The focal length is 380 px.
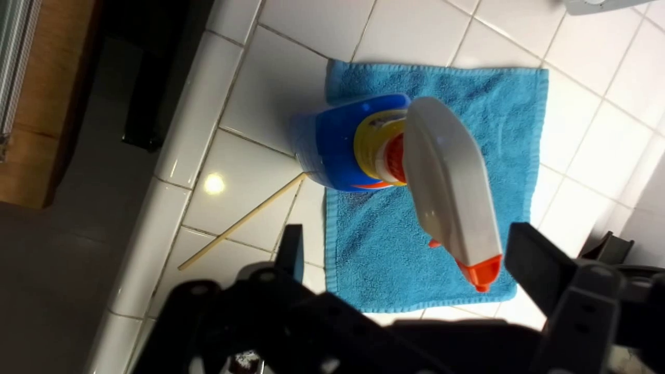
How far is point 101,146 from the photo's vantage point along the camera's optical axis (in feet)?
4.017

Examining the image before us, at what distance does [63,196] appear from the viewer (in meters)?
1.245

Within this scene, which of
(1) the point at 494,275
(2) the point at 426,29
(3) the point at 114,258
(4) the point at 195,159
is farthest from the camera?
(3) the point at 114,258

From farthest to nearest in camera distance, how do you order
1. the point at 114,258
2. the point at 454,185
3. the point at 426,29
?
the point at 114,258 → the point at 426,29 → the point at 454,185

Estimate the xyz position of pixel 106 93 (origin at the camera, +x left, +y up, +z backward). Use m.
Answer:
(0.709, 0.298, -1.183)

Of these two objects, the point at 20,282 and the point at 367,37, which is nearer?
the point at 367,37

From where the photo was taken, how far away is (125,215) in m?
1.299

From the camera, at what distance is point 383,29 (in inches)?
16.31

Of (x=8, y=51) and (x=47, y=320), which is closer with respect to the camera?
(x=8, y=51)

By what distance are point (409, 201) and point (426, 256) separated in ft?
0.273

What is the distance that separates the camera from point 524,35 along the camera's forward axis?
0.459 m

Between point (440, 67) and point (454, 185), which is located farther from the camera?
point (440, 67)

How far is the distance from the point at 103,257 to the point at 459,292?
1259 millimetres

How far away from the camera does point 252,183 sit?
1.375 ft

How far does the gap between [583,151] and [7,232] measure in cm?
159.0

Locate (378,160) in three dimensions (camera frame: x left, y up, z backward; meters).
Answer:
(-0.027, 0.018, -0.235)

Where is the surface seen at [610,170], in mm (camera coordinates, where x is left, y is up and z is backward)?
(-392, 27, -545)

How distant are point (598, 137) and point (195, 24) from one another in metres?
1.098

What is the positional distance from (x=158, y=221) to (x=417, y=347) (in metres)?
0.383

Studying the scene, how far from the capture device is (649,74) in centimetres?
52.0

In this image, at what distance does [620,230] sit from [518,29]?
1.159 feet

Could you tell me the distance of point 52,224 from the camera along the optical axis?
4.137 feet

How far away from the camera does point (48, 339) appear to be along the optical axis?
1347 millimetres
